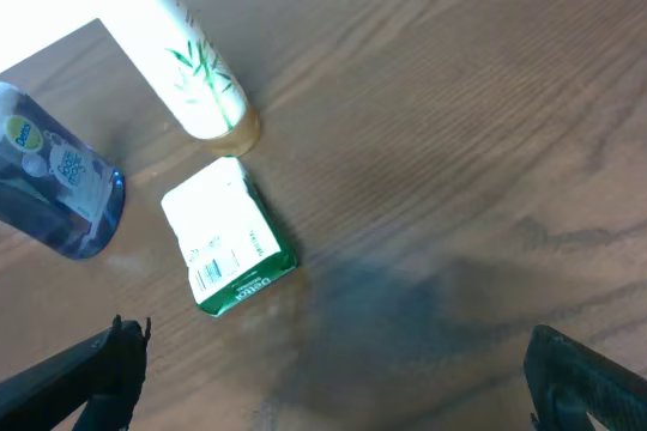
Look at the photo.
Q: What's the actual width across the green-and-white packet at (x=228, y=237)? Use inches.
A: The green-and-white packet at (x=228, y=237): about 2.1 inches.
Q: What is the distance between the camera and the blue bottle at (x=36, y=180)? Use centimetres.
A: Roughly 23.4 centimetres.
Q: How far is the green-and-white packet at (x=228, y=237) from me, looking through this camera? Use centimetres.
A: 21.4 centimetres from the camera.
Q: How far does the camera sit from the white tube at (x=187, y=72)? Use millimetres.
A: That's 235 millimetres.
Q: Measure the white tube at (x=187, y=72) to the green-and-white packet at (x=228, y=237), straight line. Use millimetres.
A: Approximately 106 millimetres.
